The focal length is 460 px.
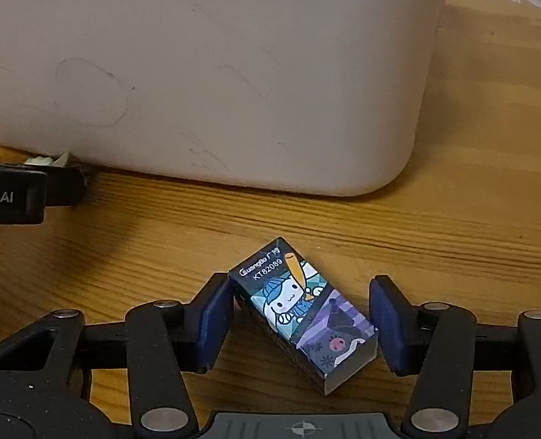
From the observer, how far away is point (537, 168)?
205mm

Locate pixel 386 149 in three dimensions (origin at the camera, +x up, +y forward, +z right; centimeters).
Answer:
(2.7, 17.5, 4.6)

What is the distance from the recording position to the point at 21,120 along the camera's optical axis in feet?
0.689

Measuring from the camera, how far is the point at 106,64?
159mm

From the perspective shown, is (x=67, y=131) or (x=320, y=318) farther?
(x=67, y=131)

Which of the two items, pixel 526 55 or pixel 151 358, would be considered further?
pixel 526 55

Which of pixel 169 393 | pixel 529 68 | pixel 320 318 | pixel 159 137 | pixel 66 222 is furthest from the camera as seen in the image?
pixel 529 68

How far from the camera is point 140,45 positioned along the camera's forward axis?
0.148 m

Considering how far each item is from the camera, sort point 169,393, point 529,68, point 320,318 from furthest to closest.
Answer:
point 529,68 → point 320,318 → point 169,393

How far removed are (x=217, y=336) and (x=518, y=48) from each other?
0.305 meters

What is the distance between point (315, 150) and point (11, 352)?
0.422 ft

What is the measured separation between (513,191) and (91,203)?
0.208m

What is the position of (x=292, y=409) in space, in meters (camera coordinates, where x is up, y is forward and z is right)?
(-0.064, 0.145, 0.006)

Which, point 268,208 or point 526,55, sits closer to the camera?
point 268,208

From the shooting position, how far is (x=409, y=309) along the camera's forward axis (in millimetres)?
106

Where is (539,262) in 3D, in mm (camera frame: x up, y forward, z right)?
(-20, 170, 113)

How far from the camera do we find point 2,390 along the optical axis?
0.201 ft

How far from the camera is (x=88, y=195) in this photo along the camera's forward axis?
0.225 metres

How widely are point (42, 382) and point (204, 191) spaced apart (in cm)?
15.8

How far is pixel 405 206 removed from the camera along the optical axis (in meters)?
0.199

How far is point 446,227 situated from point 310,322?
0.093 metres

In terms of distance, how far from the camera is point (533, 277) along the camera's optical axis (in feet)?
0.543

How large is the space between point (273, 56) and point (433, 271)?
10.4cm
